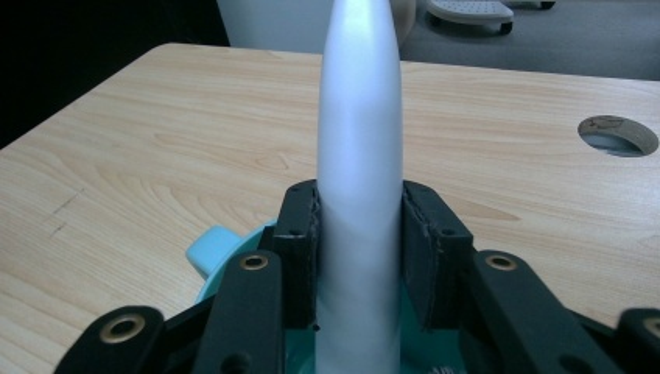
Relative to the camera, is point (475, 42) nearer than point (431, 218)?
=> No
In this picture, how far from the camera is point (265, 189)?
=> 10.4 in
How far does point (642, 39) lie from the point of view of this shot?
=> 53.3 in
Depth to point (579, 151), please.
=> 9.7 in
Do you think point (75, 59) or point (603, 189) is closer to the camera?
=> Point (603, 189)
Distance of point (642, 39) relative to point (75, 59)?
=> 83.1 in
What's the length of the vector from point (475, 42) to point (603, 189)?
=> 59.9 in
